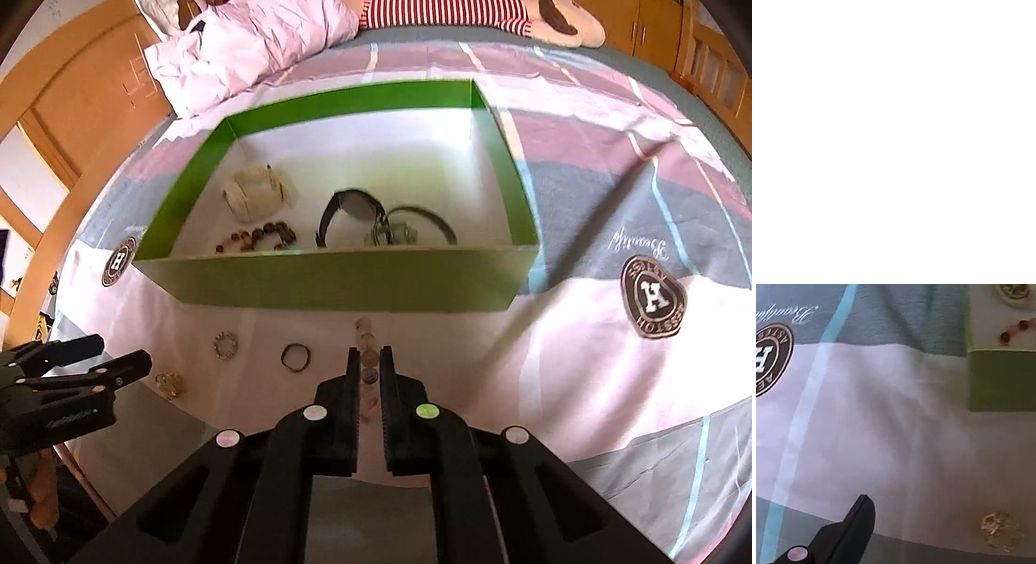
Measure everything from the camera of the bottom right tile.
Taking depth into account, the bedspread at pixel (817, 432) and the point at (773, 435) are 42 millimeters apart.
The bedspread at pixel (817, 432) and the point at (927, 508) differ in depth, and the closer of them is the point at (927, 508).
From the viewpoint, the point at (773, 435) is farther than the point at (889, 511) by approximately 41 millimeters.
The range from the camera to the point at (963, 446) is 174 millimeters.
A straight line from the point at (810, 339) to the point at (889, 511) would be 162 millimeters long.
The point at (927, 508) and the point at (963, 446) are 45 millimeters apart.
